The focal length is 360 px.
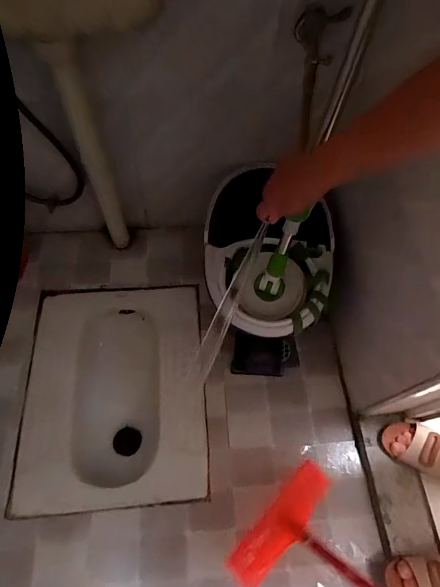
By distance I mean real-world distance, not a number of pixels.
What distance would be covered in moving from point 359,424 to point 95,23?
1.019 meters

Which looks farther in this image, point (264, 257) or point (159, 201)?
point (159, 201)

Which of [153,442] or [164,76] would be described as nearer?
[164,76]

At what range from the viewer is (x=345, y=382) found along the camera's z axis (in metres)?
0.916

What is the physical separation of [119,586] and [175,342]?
0.507m

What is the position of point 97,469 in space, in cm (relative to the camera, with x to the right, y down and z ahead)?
(-29.6, 42.3, 87.4)

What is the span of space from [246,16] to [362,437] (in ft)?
2.909

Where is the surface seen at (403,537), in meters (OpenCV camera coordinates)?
(0.367, 0.487, 0.724)

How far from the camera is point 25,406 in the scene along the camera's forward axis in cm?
86.4

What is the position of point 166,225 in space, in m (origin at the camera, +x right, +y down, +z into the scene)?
(-0.163, -0.206, 1.098)

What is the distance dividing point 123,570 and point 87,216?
0.829m

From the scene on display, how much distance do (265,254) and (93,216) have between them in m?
0.511

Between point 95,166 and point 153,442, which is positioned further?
point 153,442

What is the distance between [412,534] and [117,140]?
1114 mm

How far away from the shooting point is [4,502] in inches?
28.84

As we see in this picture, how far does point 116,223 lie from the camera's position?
3.155 ft

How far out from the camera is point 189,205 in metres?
1.066

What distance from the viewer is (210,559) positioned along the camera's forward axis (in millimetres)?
734

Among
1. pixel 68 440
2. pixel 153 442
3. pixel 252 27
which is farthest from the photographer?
pixel 153 442

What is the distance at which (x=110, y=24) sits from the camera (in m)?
0.739

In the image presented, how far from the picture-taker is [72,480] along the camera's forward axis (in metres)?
0.782

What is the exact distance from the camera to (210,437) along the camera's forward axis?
0.833 metres

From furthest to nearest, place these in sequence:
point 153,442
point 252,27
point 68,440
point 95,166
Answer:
1. point 153,442
2. point 68,440
3. point 95,166
4. point 252,27
